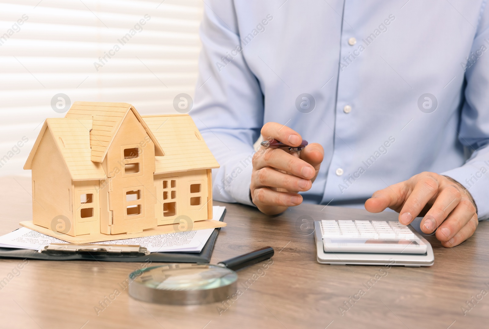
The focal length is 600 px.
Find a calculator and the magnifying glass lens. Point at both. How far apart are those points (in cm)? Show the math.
Calculator: pixel (371, 243), depth: about 55.4 cm
Magnifying glass lens: pixel (187, 277), depth: about 48.2 cm
Gap in the image plane: about 16.6 cm
Depth gap = 55.4 - 48.2 = 7.2 cm
Total distance = sqrt(gap in the image plane^2 + depth gap^2) = sqrt(16.6^2 + 7.2^2) = 18.1 cm
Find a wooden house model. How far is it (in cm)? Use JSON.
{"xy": [119, 175], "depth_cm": 58.9}
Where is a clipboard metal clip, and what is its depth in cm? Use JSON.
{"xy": [93, 250], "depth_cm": 54.8}
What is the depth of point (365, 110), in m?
0.89
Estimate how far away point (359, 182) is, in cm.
89.7
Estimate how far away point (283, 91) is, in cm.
92.9
